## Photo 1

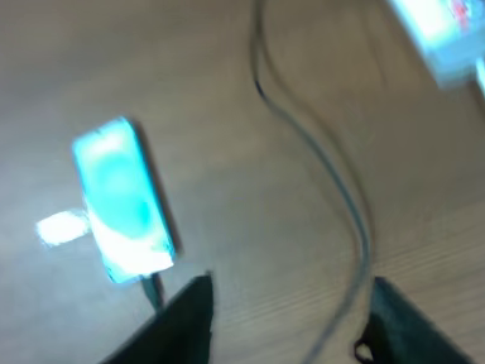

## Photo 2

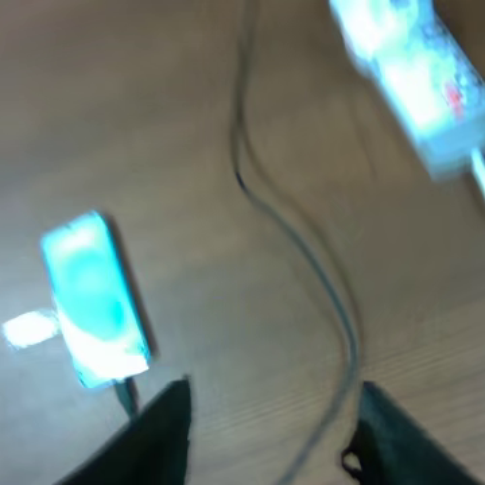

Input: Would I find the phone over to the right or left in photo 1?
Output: Left.
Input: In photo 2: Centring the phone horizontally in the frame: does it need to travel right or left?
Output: Right.
